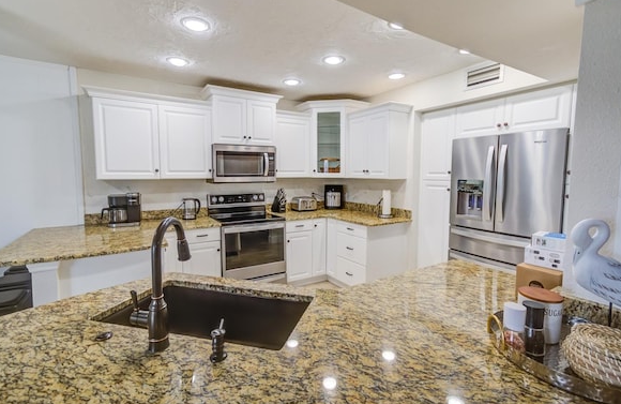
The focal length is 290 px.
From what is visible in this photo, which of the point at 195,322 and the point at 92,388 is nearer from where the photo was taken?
the point at 92,388

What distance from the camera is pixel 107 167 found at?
8.65 feet

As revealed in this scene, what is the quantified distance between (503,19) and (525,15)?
75mm

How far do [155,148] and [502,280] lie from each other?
2.99m

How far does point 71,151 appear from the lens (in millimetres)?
2729

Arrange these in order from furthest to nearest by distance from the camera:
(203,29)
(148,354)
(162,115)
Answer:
(162,115) → (203,29) → (148,354)

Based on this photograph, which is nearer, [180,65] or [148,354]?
[148,354]

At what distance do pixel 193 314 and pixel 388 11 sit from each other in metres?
1.59

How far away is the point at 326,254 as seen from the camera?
11.9ft

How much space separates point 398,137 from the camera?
10.8ft

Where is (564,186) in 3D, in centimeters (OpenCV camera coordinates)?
(188, -11, 218)

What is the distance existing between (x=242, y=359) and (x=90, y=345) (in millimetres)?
480

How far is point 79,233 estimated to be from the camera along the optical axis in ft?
8.20

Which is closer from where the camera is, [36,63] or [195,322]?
[195,322]

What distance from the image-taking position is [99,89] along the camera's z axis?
2505 mm

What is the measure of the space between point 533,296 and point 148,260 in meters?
2.33

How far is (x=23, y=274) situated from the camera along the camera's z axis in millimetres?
2365

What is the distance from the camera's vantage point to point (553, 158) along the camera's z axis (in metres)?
2.22

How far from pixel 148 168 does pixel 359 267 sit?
96.0 inches

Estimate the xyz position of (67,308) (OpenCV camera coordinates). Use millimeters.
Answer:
(-946, 412, 1105)

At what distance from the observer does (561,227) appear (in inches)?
87.7

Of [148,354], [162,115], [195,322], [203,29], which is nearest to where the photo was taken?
[148,354]

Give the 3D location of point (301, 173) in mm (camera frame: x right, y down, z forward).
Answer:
(-126, -385, 3772)
